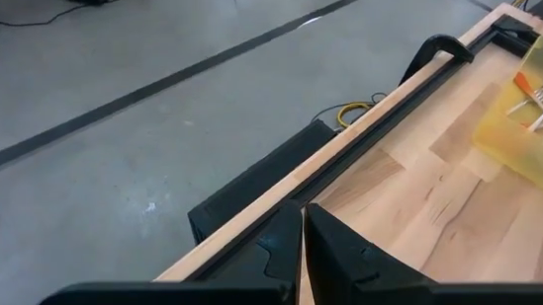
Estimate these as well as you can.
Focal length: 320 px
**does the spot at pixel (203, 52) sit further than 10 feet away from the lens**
no

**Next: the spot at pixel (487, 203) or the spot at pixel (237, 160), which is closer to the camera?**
the spot at pixel (487, 203)

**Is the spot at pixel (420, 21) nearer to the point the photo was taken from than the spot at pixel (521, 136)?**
no

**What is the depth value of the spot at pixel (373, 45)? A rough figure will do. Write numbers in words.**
seven feet

